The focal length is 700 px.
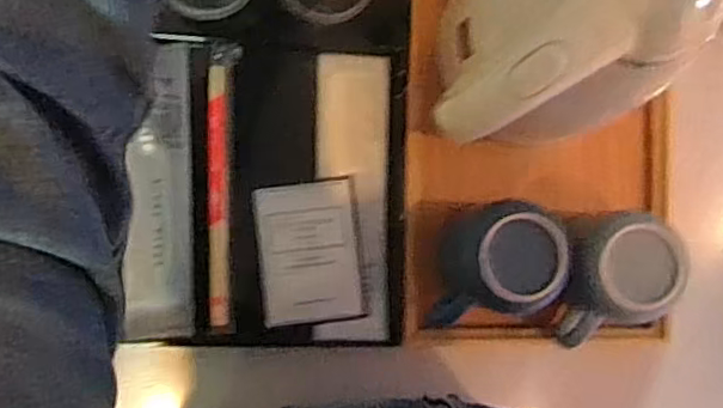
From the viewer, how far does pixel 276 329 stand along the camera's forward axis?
515 millimetres

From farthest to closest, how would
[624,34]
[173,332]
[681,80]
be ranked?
1. [681,80]
2. [173,332]
3. [624,34]

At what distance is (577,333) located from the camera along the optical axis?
0.512m

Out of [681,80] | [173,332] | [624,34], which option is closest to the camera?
[624,34]

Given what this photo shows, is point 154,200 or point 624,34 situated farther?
point 154,200

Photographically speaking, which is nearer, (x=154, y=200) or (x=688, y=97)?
(x=154, y=200)

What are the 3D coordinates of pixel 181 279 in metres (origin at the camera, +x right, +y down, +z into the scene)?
(-0.132, 0.055, 0.511)

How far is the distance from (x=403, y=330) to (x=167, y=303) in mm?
174

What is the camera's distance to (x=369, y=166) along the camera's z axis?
0.526 metres

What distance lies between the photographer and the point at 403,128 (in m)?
0.531

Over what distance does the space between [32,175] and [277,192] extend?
1.156ft

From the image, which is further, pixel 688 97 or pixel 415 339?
pixel 688 97

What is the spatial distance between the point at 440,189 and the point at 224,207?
165mm

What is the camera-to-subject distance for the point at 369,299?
52.0cm

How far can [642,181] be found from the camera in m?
0.567

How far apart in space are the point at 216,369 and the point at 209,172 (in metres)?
0.146

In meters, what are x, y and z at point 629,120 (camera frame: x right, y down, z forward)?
(0.221, -0.069, 0.573)

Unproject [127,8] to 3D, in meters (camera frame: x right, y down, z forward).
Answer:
(-0.066, -0.055, 0.198)

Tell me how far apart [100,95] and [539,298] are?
0.351 m

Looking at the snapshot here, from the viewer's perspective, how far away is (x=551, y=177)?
0.570 meters

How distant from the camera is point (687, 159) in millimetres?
611

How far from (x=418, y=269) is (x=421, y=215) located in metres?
0.041

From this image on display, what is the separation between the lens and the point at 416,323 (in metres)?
0.525
